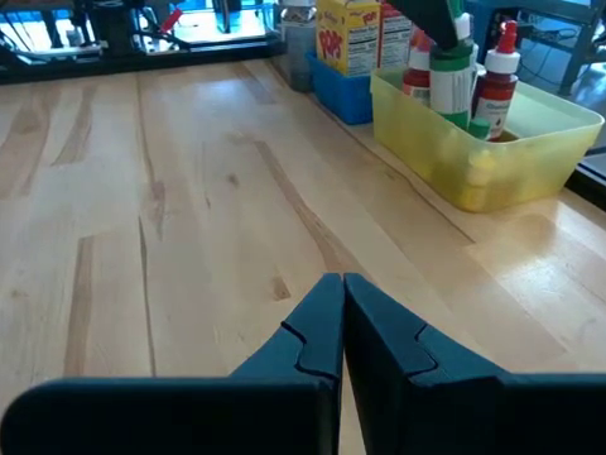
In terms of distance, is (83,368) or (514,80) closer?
(83,368)

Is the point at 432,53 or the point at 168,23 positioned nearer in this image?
the point at 432,53

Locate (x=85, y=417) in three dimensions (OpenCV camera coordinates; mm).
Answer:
(-18, 16, 35)

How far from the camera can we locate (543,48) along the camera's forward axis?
2.868 metres

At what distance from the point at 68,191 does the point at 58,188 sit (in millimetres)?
12

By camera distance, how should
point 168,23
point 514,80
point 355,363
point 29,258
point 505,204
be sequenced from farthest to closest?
1. point 168,23
2. point 514,80
3. point 505,204
4. point 29,258
5. point 355,363

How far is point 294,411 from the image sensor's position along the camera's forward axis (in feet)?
0.114

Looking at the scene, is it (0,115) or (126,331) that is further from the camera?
(0,115)

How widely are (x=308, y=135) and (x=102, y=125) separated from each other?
0.236 meters

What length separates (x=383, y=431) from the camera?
0.243ft

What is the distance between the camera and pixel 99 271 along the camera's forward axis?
28.3 centimetres

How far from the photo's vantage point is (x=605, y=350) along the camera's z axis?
8.94 inches

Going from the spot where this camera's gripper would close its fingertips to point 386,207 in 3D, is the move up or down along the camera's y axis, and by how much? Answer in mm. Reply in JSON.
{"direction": "up", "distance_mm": 35}

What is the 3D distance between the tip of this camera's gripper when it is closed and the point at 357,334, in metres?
0.021

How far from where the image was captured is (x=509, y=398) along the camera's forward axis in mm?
37

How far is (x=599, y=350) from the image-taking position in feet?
0.745

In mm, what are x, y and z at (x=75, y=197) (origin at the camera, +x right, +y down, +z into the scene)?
(-195, -25, 355)

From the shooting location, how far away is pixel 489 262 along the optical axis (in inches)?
11.28

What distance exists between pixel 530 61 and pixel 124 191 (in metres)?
3.355

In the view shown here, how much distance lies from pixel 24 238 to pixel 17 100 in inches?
12.99

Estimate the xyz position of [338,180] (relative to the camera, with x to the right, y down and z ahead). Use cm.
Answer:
(3.3, -4.3, 37.5)

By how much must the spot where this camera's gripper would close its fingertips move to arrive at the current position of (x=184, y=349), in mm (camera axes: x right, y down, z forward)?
(-79, 50, 123)

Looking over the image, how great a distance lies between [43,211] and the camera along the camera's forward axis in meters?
0.340

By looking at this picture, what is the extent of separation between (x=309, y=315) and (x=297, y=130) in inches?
15.76

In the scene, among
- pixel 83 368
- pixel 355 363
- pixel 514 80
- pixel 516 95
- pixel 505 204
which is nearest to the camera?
pixel 355 363

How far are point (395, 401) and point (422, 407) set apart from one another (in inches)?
0.42

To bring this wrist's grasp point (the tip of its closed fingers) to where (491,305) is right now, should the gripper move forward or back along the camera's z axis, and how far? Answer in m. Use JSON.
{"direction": "forward", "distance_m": 0.146}
